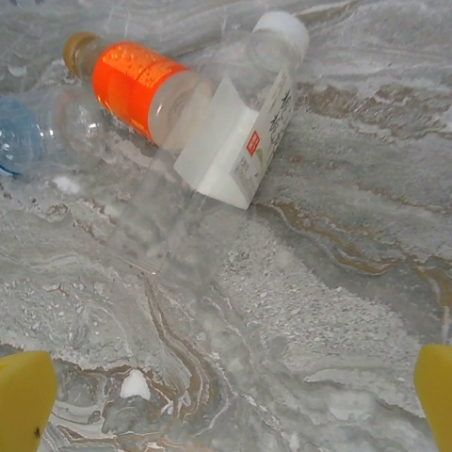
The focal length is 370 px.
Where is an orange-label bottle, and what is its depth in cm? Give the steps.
Location: (130, 72)
Edge pixels: (116, 115), (150, 50)
Apparent size = sqrt((150 - 116)^2 + (115 - 50)^2) = 73 px
Actual size: about 5.3 cm
Depth = focal length * actual size / apparent size = 370 * 5.3 / 73 = 26.9 cm
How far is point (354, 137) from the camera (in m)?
0.26
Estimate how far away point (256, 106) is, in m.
0.22
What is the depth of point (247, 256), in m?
0.25
